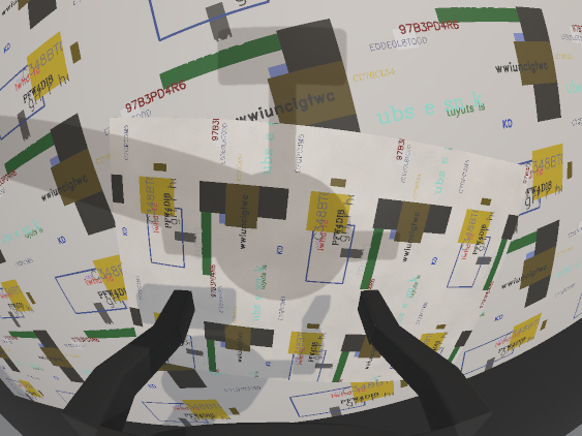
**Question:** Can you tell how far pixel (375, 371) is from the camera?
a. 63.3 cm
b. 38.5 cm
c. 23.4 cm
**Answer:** c

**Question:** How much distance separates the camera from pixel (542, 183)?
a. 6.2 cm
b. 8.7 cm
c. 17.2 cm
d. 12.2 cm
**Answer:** c

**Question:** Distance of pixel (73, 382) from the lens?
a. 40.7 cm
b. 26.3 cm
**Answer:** b

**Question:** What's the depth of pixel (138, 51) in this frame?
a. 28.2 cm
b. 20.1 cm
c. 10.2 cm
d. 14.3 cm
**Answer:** d

